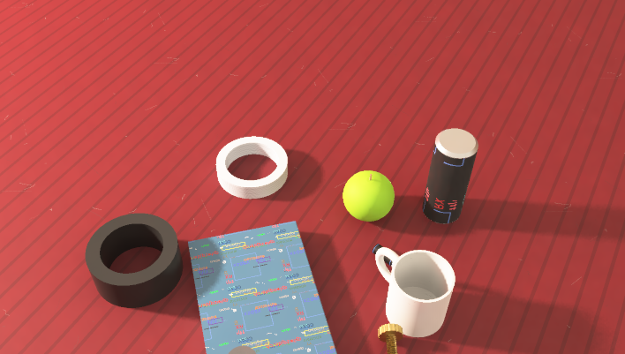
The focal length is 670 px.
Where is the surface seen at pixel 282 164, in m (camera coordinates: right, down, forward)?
(-0.042, -0.017, 0.943)

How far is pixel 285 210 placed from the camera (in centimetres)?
91.6

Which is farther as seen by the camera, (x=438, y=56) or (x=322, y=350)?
(x=438, y=56)

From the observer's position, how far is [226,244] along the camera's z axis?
847 mm

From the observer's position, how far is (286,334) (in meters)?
0.76

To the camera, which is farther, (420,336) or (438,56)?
(438,56)

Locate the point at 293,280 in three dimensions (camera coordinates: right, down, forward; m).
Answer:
(-0.023, 0.126, 0.811)

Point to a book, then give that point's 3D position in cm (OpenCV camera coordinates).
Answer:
(261, 303), at (-6.0, 15.0, 78.8)

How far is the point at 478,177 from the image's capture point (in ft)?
3.15

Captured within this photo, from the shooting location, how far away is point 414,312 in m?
0.75

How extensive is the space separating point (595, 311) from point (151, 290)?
54.0 cm

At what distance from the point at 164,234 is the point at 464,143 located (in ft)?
1.27

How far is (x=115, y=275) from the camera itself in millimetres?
782

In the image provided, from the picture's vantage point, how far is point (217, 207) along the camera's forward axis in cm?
92.0

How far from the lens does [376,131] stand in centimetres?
102.6

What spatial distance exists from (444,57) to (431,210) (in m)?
0.38

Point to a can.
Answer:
[449, 175]

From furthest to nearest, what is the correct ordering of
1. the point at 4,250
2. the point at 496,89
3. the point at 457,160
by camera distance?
the point at 496,89
the point at 4,250
the point at 457,160

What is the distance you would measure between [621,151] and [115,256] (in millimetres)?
749
